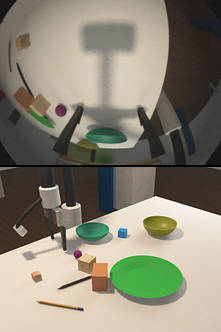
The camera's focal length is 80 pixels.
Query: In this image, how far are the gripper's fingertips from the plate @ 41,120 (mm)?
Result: Around 407 millimetres.
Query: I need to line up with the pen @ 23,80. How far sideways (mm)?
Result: Left by 226 millimetres.
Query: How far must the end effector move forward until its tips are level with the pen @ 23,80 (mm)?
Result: Around 8 millimetres.
